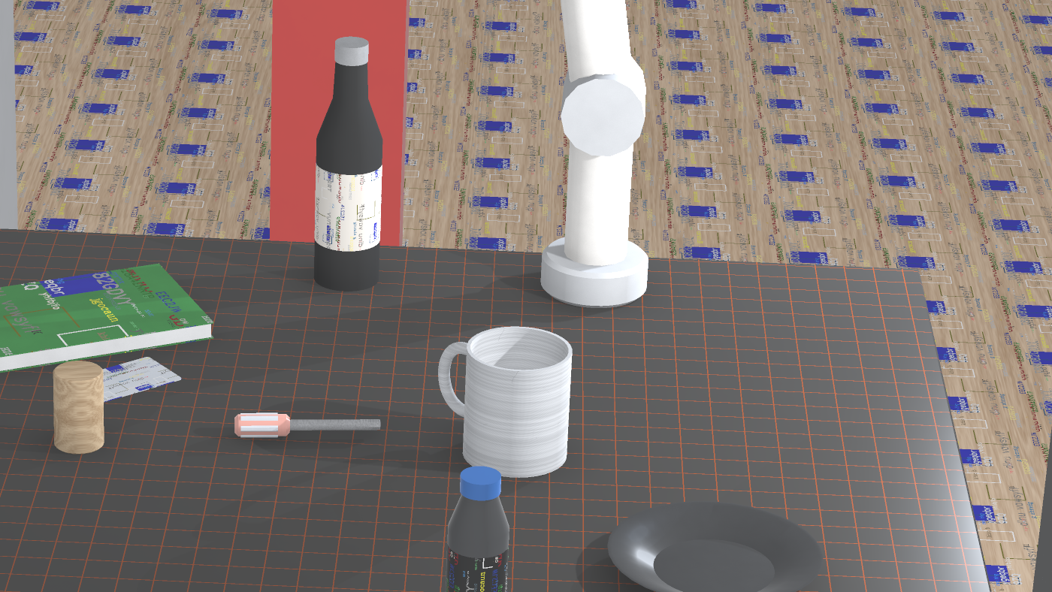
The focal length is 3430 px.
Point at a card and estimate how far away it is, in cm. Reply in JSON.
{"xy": [135, 378], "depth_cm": 294.7}
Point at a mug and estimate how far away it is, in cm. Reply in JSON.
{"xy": [512, 399], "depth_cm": 278.0}
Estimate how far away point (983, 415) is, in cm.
503.0
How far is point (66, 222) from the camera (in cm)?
553.8
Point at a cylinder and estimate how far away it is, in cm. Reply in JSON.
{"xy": [78, 407], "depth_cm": 279.5}
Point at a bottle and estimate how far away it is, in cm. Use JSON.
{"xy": [349, 178], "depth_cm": 308.8}
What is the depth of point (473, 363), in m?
2.791
